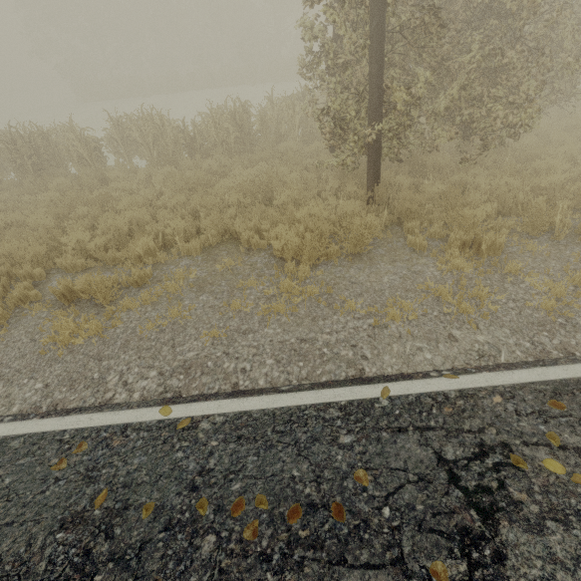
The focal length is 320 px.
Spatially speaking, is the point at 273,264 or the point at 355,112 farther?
the point at 355,112

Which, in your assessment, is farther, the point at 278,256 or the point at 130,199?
the point at 130,199

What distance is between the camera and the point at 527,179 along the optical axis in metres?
6.63

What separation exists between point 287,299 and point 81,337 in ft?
10.2

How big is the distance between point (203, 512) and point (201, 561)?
0.31 metres

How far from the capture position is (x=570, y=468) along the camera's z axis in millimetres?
2618

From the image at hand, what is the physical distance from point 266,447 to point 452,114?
827 cm

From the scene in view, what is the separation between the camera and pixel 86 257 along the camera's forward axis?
696 centimetres

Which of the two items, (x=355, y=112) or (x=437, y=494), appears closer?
(x=437, y=494)

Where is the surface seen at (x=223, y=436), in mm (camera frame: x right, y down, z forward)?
(-660, 1446, 3198)

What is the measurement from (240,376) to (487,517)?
8.71 feet

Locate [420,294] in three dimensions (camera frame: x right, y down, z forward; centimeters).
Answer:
(193, 5, 473)

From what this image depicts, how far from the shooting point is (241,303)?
5.02 metres

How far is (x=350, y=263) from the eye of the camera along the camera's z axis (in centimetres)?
552

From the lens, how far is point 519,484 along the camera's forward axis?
2.57 meters

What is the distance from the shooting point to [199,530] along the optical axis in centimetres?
258

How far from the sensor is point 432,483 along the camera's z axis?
265 centimetres

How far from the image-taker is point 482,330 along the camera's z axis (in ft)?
13.3

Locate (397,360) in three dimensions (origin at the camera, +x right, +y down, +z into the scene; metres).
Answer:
(1.28, 0.83, 3.84)

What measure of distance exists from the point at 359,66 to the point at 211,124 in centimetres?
512

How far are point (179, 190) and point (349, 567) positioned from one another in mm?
8811

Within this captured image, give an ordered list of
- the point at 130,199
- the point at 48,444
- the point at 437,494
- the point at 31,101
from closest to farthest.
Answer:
the point at 437,494 → the point at 48,444 → the point at 130,199 → the point at 31,101

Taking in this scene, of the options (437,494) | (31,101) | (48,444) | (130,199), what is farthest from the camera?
(31,101)
